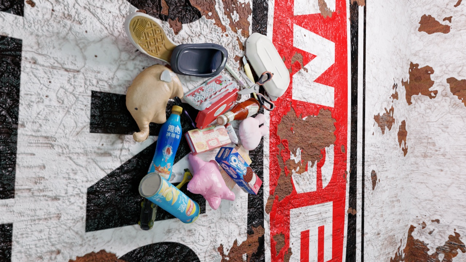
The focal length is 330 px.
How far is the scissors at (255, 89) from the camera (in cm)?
118.7
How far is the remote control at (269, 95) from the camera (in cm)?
131.4
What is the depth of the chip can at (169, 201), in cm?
92.6
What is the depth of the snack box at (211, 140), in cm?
107.3
